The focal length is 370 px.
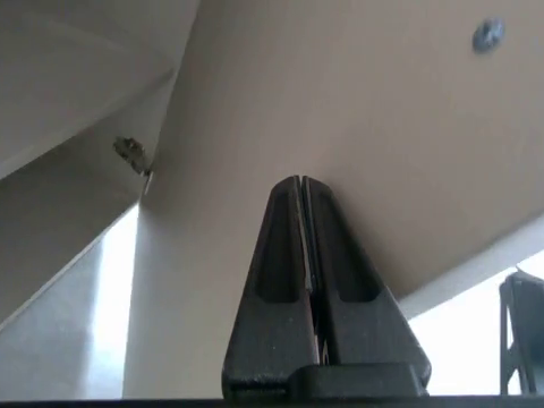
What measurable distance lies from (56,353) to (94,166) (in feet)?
0.999

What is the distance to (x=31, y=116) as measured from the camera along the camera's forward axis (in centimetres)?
33.1

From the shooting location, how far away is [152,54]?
1.526ft

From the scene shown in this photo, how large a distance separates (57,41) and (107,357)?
1.580 feet

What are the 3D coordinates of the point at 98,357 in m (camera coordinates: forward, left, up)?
(0.599, 0.285, -0.252)

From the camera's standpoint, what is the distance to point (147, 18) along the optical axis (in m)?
0.448

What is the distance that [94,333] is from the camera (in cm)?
61.5

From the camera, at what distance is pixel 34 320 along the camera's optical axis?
584 millimetres

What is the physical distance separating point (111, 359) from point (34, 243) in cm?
23.1

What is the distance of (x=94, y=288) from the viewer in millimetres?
656

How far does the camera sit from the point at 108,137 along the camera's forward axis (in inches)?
22.69

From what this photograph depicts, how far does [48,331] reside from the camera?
58.4 centimetres

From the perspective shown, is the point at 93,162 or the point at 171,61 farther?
the point at 93,162

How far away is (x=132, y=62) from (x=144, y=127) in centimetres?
12.3

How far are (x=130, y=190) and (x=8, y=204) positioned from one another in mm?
173

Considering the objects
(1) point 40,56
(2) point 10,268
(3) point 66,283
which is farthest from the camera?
(3) point 66,283

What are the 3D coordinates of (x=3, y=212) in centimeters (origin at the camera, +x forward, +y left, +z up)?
(53.2, 38.9, -1.3)

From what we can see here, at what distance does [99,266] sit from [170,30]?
1.470ft

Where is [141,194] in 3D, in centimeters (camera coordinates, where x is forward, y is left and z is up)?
(61.4, 21.7, 1.6)

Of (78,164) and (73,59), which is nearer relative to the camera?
(73,59)

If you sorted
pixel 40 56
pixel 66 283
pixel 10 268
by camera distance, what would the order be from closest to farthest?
1. pixel 40 56
2. pixel 10 268
3. pixel 66 283

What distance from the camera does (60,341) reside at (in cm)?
58.5

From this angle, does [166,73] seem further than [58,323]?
No
